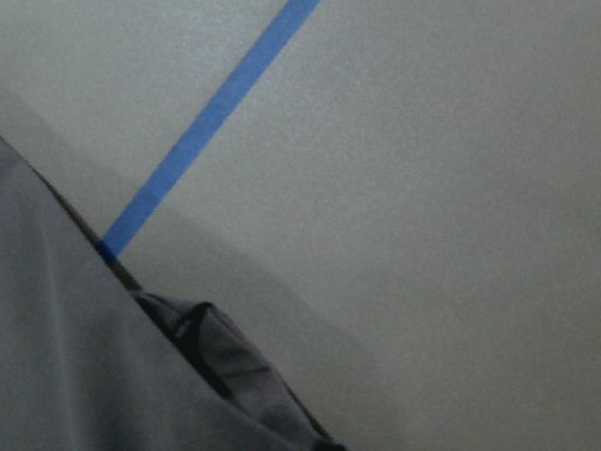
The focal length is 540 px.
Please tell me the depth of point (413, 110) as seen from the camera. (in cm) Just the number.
17.7
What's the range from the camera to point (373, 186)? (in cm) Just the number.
17.6
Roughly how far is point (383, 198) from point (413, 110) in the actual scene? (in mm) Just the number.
31
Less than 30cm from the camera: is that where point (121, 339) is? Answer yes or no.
yes
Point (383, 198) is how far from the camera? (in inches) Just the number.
6.9
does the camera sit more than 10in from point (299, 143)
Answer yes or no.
no
